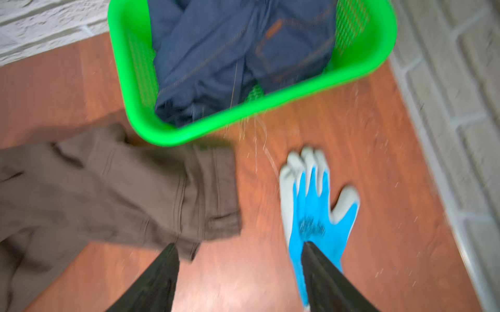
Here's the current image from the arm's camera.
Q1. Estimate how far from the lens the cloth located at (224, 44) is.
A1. 29.8 cm.

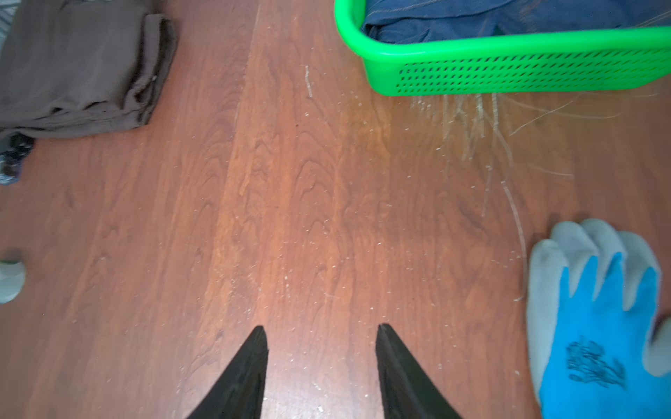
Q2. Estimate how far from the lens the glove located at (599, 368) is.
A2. 19.3 cm.

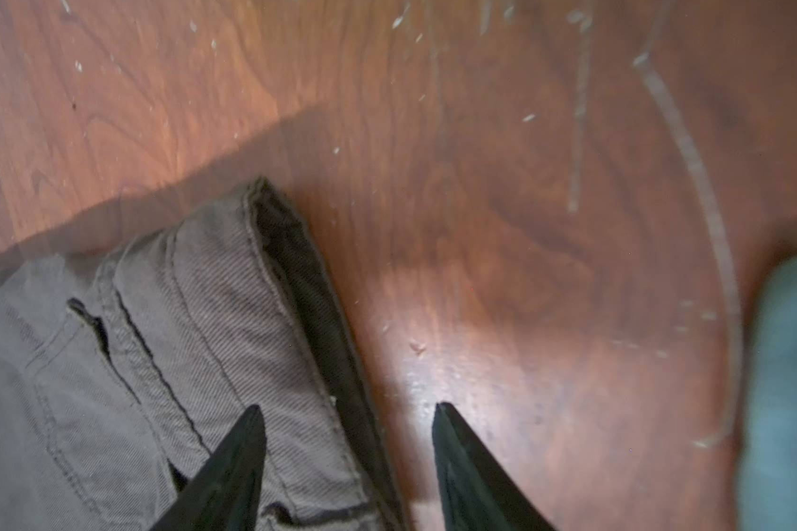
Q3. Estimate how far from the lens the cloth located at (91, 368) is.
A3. 17.3 cm.

